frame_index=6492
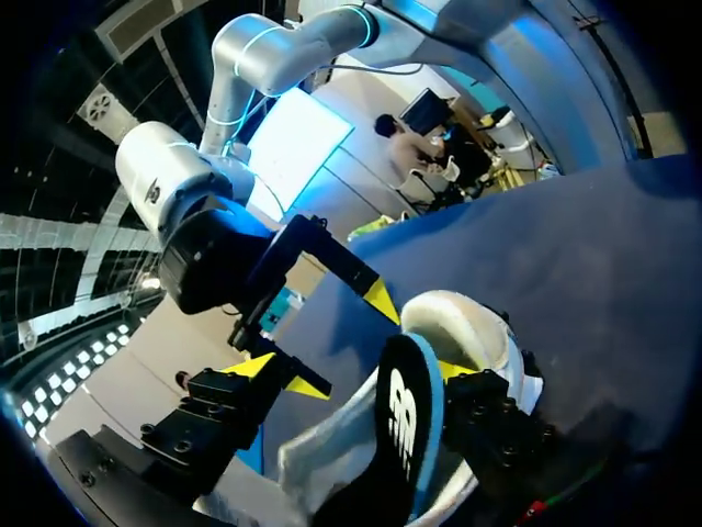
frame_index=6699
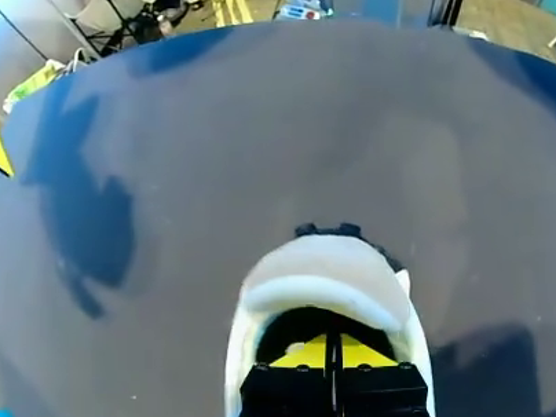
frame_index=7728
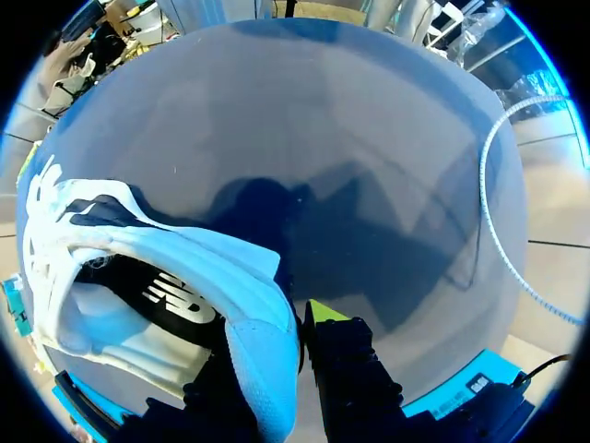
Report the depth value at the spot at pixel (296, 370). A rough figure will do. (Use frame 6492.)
18 cm
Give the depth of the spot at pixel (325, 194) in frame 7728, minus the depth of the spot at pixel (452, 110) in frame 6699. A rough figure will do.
-4 cm
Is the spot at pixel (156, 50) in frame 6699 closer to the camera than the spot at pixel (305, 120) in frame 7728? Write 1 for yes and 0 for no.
0
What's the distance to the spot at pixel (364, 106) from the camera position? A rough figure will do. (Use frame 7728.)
17 cm
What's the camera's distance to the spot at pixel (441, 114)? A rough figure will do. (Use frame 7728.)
18 cm
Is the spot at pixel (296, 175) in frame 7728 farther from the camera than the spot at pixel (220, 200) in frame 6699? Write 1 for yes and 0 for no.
0
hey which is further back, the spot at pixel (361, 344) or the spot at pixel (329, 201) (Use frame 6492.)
the spot at pixel (329, 201)
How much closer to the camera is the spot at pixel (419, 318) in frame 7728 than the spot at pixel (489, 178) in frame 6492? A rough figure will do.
158 cm
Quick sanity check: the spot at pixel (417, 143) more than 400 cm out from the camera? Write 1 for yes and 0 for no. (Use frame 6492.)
0
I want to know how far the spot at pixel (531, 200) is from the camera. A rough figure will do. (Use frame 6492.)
23 cm
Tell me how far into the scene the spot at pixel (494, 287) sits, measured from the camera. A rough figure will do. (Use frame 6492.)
21 cm
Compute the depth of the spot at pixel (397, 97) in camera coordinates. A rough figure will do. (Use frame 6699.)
22 cm
